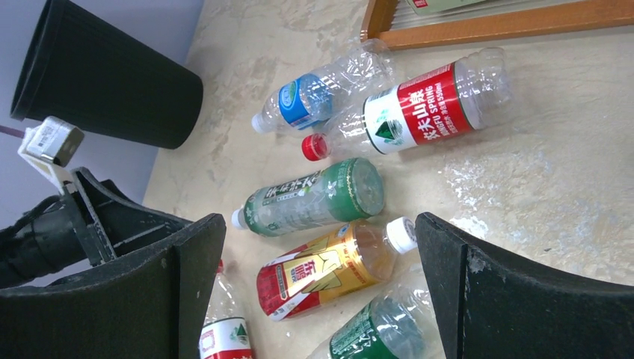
<question>With axes x right, y down, z forward, give the vector in centimetres that goes from the camera to the green-tinted bottle.</question>
<answer>(1.1, 1.2, 31.9)</answer>
